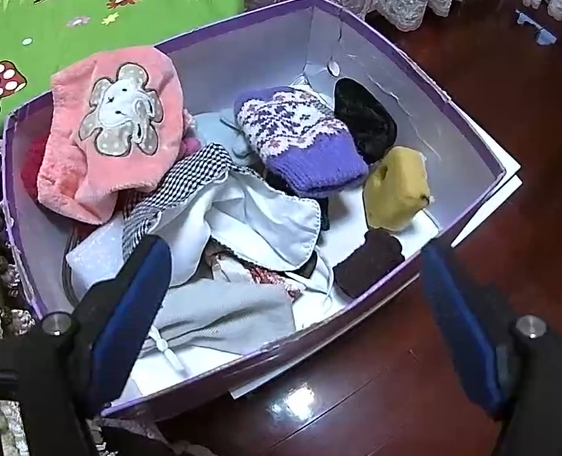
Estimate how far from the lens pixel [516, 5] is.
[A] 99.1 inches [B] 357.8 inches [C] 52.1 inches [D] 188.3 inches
C
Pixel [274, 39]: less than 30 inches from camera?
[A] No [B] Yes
B
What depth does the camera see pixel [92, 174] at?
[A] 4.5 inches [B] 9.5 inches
B
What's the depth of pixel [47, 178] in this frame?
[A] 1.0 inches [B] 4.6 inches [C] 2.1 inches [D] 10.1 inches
D
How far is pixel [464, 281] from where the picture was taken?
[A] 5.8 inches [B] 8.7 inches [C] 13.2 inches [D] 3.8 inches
D
